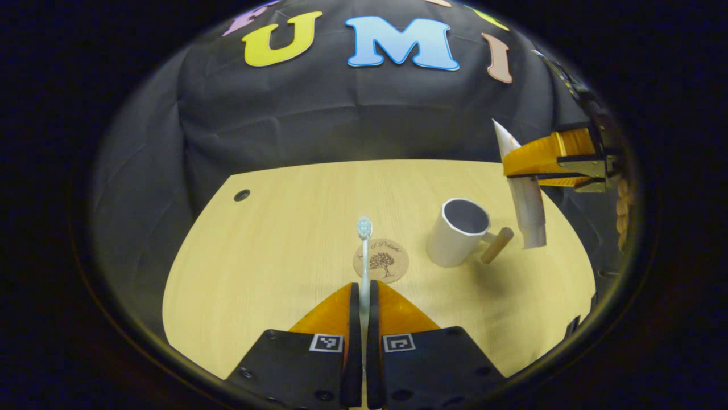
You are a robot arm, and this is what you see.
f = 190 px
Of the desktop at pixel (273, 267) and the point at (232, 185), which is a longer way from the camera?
The point at (232, 185).
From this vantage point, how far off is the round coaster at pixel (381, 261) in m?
~0.299 metres.
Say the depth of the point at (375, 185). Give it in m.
~0.470 metres.
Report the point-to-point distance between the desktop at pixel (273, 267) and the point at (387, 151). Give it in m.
~0.592 metres.
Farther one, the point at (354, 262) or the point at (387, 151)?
The point at (387, 151).
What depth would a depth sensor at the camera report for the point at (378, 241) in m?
~0.332 metres.
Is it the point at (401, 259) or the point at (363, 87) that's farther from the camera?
The point at (363, 87).
